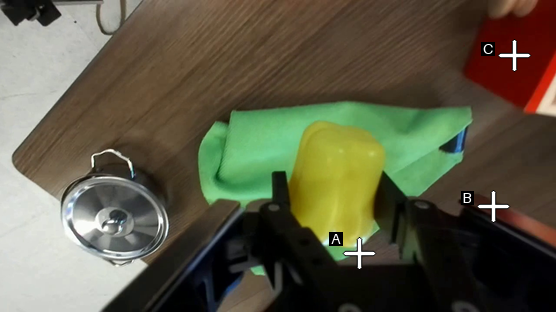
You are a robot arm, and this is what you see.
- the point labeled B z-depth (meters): 0.123
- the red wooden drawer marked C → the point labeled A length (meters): 0.241
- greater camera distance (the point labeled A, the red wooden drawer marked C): point labeled A
